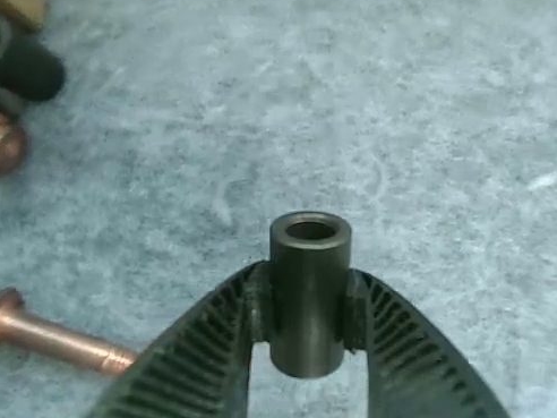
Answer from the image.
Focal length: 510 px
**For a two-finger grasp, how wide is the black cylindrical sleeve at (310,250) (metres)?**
0.016

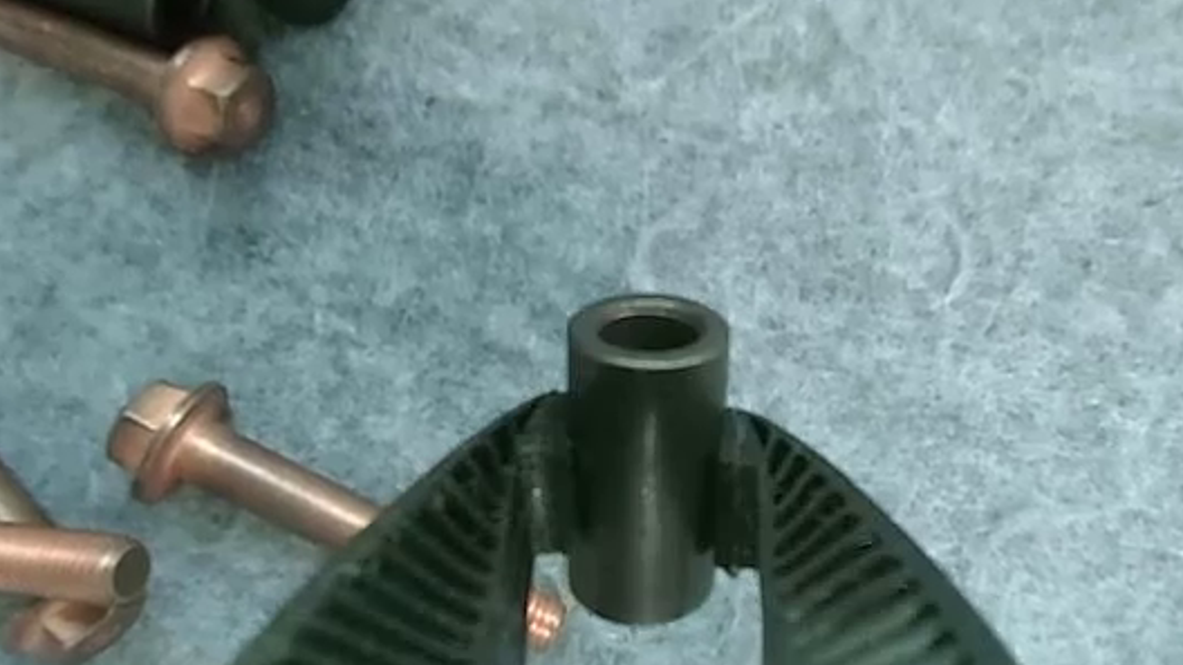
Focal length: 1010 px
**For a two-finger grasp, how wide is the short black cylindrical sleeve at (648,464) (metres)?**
0.016

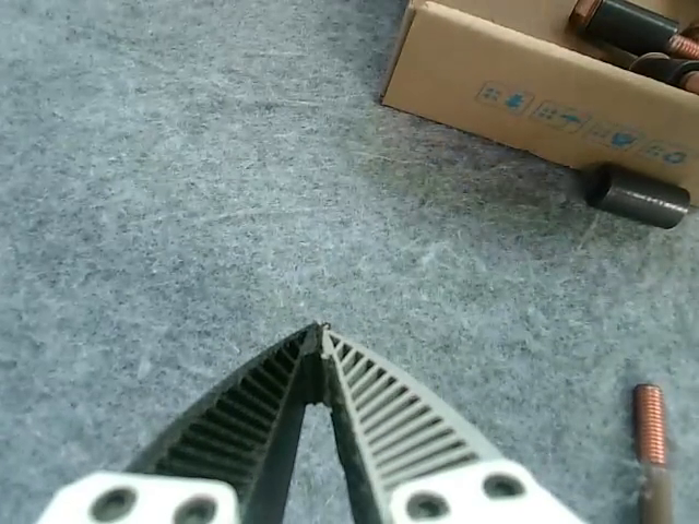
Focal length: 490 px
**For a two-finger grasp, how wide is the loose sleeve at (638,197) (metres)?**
0.017

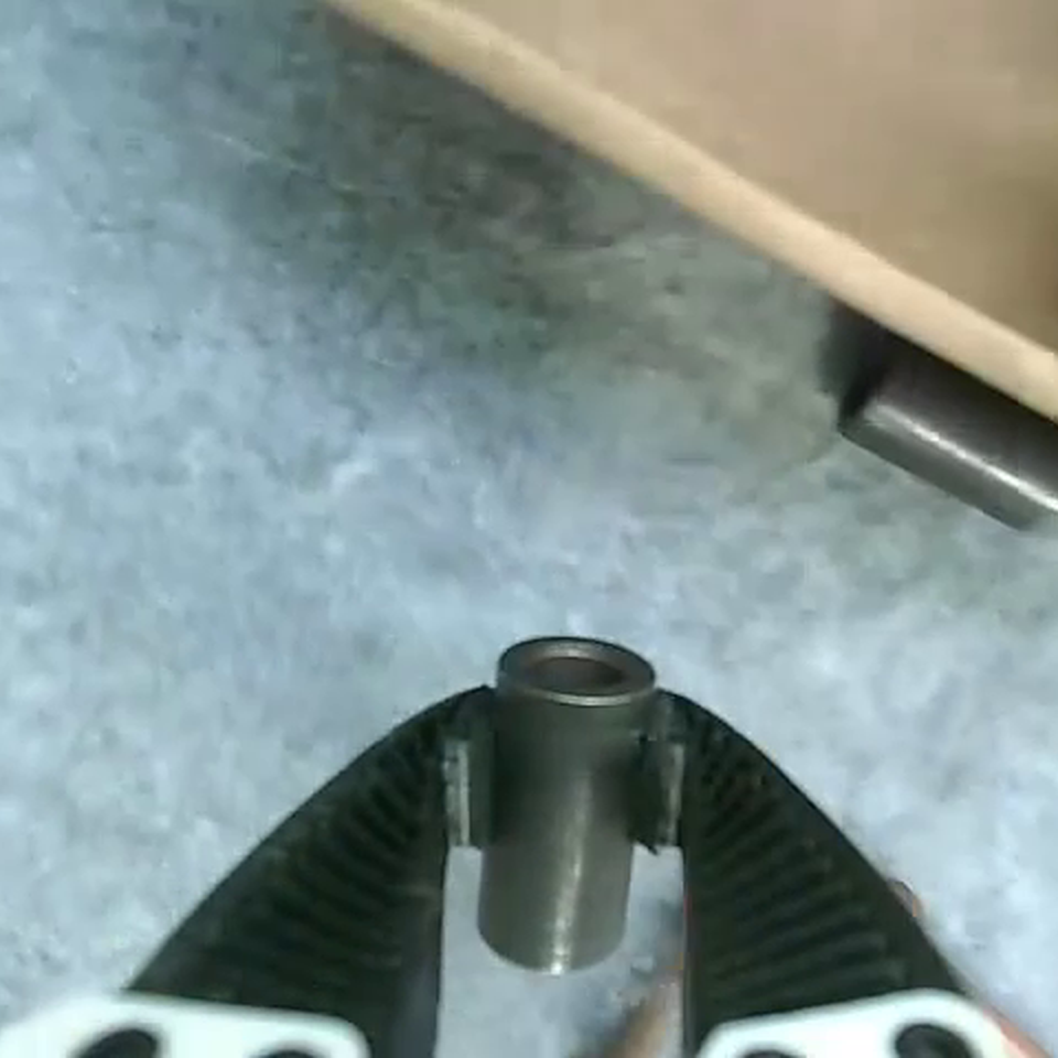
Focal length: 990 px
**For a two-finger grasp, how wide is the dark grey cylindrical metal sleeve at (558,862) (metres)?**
0.016

